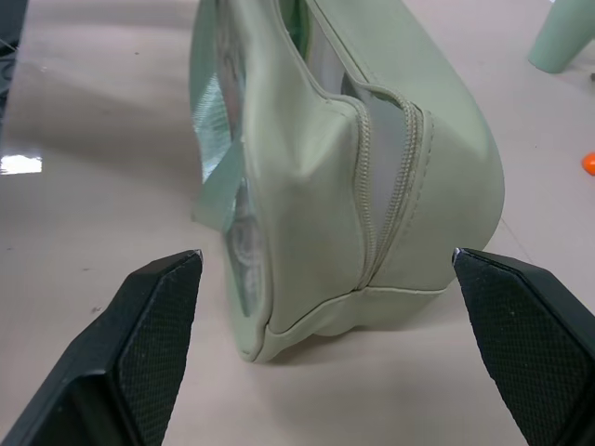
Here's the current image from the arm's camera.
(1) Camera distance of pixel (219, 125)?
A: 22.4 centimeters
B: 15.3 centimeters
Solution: A
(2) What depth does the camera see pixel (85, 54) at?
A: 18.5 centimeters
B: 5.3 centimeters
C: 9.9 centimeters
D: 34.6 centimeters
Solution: D
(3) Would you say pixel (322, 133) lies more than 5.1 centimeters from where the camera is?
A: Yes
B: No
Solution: A
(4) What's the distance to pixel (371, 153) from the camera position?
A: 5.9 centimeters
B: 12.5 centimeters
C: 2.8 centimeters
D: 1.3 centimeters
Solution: B
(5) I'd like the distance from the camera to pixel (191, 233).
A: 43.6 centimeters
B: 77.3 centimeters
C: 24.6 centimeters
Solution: C
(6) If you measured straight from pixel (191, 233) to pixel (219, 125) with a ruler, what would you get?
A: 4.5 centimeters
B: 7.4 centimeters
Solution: B
